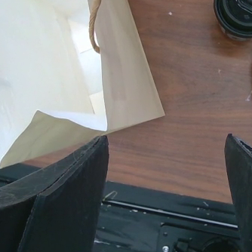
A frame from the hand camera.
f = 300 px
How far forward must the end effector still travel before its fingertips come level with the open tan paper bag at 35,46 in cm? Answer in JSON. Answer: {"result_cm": 19.1}
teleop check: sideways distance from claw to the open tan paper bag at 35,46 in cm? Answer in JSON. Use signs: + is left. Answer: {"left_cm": 15.5}
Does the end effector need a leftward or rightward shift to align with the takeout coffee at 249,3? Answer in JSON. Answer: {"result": "right"}
